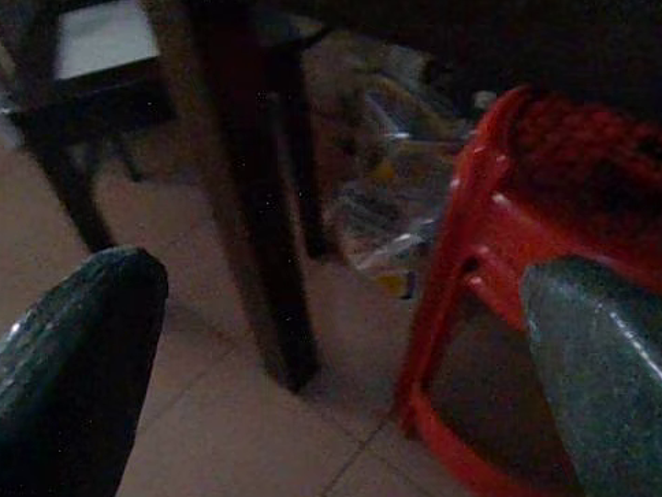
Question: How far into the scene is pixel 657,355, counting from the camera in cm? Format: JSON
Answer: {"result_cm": 6.7}

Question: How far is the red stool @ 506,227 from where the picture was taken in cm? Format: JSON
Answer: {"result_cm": 44.7}

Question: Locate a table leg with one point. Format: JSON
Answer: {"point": [231, 184]}

